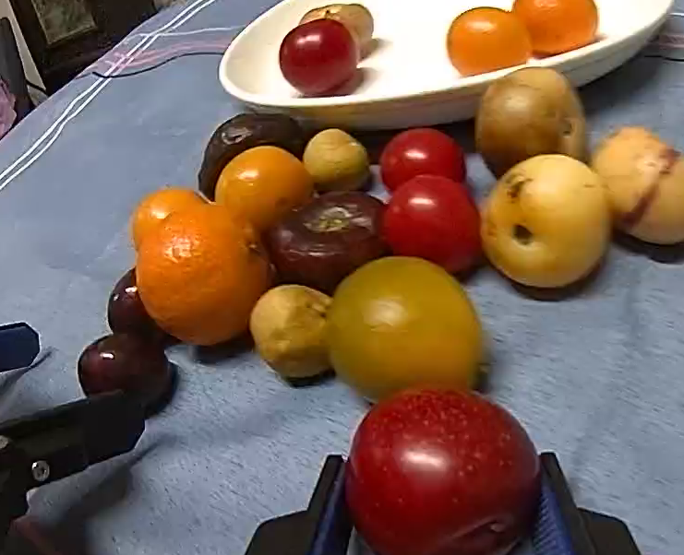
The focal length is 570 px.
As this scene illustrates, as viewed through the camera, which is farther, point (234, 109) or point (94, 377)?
point (234, 109)

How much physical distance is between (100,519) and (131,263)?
128mm

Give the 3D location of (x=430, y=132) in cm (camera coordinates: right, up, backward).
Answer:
(3.0, 5.1, -19.3)

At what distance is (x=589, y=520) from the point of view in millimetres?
84

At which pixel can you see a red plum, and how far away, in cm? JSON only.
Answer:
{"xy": [442, 481], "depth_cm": 9.3}

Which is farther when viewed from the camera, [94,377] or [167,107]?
[167,107]

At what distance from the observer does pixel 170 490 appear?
0.492 feet

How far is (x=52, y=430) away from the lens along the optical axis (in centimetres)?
13.1

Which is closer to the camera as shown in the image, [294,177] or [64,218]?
[294,177]

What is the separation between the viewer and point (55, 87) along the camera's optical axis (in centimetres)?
181.2

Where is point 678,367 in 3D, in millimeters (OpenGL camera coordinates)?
(86, -22, -126)

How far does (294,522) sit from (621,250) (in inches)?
5.02

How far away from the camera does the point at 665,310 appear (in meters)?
0.139

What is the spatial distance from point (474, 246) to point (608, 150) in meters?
0.050

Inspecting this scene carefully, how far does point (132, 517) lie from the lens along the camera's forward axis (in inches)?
5.71

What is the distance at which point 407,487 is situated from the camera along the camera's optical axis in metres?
0.095

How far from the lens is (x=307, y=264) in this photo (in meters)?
0.177

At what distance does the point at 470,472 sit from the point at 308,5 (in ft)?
1.191
